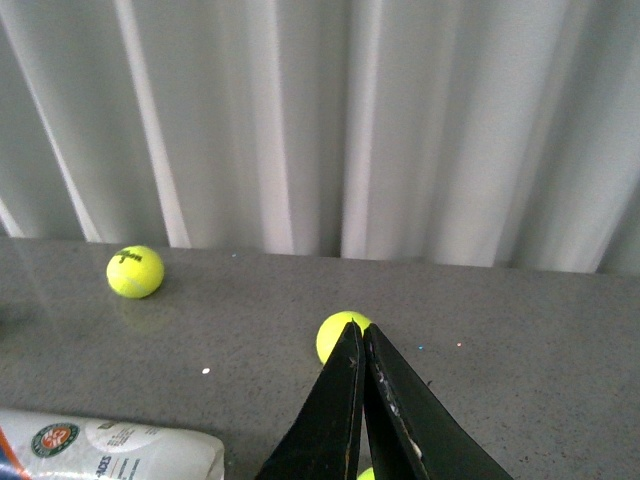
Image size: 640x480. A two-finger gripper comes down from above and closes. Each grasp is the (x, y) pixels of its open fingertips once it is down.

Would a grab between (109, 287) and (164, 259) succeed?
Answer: Yes

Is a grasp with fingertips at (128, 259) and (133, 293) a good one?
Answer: Yes

